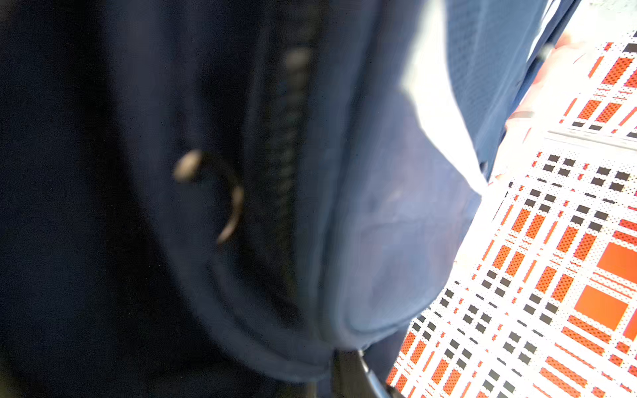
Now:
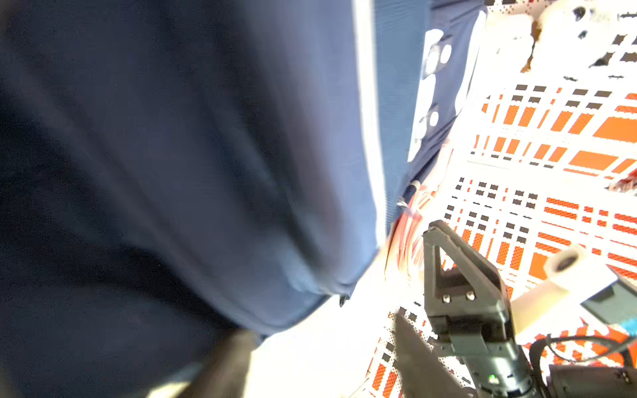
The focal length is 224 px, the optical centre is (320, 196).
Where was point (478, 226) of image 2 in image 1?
[539, 206]
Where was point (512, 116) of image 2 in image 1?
[619, 73]
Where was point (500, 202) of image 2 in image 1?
[574, 179]
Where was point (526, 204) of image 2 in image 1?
[609, 185]
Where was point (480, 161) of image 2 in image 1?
[556, 130]
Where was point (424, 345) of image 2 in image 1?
moved
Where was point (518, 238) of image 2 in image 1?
[590, 224]
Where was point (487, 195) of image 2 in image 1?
[557, 171]
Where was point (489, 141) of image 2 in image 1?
[575, 105]
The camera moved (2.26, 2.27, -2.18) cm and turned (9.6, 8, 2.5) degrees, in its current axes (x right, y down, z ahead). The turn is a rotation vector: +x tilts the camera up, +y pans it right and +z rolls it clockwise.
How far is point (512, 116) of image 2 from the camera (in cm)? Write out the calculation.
In image 1: (619, 73)
Lens distortion: small, but non-square pixels can throw off triangulation
Depth by eye ≈ 58.5 cm
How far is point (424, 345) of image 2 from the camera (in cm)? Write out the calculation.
In image 1: it moved, so can't triangulate
Depth by eye ≈ 7.4 cm
